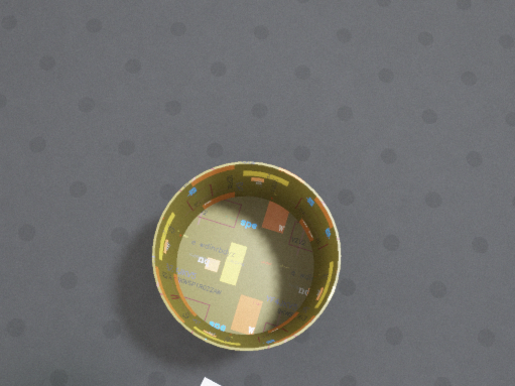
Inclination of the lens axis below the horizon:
78 degrees
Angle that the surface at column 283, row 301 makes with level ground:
0 degrees
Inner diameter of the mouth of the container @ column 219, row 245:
10.2 cm
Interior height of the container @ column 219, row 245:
8.4 cm
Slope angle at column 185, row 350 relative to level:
0 degrees
